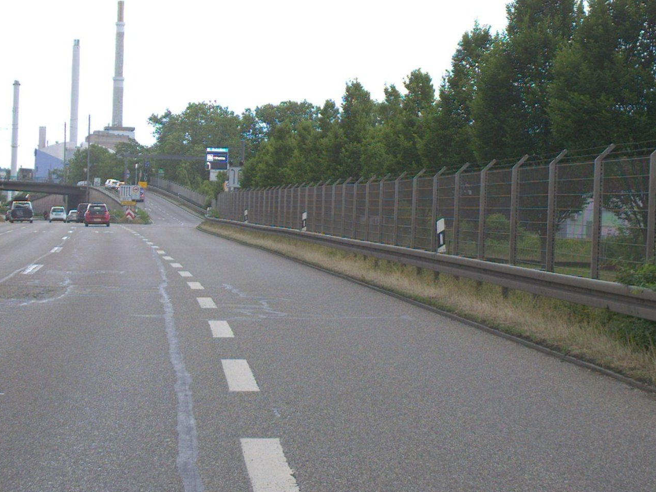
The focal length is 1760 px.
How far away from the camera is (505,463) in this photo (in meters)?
10.6

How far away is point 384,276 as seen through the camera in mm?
35137

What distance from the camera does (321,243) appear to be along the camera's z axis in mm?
53461

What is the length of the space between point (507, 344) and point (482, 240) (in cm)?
1153

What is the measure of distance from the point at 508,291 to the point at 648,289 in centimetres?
886

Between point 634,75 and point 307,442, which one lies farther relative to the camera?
point 634,75

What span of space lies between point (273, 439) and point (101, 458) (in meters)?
1.44

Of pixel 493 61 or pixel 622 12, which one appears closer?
pixel 622 12

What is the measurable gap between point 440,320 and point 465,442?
41.2 ft

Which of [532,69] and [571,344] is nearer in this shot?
[571,344]

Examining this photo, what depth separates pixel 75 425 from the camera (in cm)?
1203

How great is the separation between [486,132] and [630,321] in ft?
65.8

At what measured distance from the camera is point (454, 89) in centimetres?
4622

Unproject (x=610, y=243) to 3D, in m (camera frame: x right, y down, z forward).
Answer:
(3.55, -0.03, 22.31)

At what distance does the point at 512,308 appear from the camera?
23557mm

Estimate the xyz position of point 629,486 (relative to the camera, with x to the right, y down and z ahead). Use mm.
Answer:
(1669, 1324, 9842)

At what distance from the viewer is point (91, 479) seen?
9.78 m

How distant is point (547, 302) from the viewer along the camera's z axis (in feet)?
76.1

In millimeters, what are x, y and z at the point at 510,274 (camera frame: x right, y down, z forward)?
(2531, 390, 24509)

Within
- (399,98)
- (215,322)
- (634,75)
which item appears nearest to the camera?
(215,322)

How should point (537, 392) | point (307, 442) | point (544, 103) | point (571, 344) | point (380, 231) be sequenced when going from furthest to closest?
point (380, 231) > point (544, 103) > point (571, 344) > point (537, 392) > point (307, 442)

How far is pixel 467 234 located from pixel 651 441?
21.5 m

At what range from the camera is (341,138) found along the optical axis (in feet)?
231
